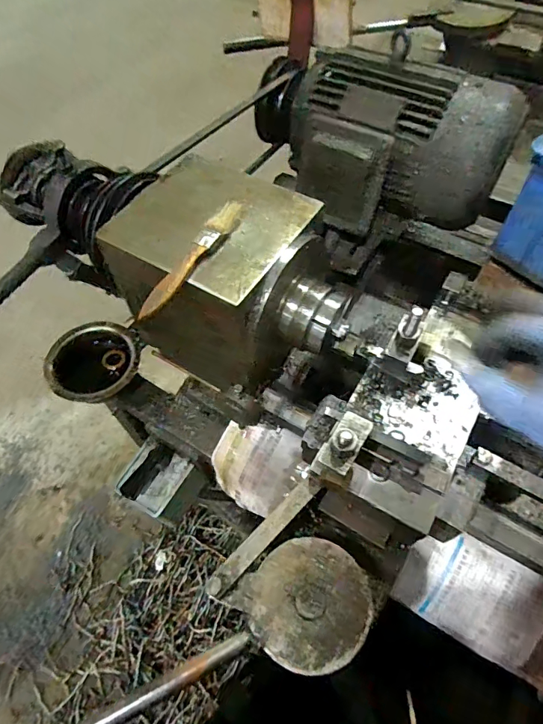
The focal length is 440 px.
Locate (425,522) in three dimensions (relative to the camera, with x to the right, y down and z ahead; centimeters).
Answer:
(13.2, 13.7, 37.3)

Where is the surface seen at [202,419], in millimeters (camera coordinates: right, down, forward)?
(-104, 87, 657)

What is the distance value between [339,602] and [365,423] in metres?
0.150

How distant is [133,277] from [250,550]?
1.041 ft

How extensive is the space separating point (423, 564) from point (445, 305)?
12.06 inches

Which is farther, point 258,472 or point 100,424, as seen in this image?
point 100,424

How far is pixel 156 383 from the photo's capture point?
2.177 feet

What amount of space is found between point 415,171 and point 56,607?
4.261 ft

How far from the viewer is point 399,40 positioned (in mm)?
574

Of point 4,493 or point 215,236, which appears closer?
point 215,236

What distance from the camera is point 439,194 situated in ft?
1.934

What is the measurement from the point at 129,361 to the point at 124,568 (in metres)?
0.805

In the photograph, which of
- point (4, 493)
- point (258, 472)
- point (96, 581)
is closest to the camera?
point (258, 472)

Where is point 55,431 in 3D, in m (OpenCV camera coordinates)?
(-0.714, 0.229, 1.448)

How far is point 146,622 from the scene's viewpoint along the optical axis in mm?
1106

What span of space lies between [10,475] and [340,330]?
134.0cm

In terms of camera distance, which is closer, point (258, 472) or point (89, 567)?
point (258, 472)

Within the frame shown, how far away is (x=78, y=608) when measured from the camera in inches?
44.87

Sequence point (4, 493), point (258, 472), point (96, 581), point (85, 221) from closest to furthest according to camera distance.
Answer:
point (85, 221) < point (258, 472) < point (96, 581) < point (4, 493)

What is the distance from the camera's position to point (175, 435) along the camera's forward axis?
0.661 metres

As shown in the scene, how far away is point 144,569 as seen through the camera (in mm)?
1174

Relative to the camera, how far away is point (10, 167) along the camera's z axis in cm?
55.1

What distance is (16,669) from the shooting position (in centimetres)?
106.6
